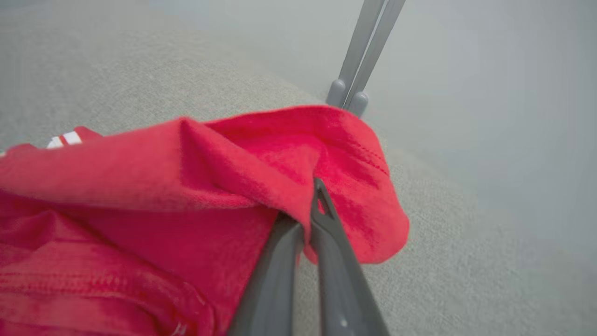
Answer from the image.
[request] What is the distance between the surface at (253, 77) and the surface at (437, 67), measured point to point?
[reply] 37.1 cm
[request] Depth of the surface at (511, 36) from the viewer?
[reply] 35.9 cm
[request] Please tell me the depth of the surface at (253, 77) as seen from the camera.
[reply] 31.5 cm
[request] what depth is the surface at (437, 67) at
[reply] 45.0 cm
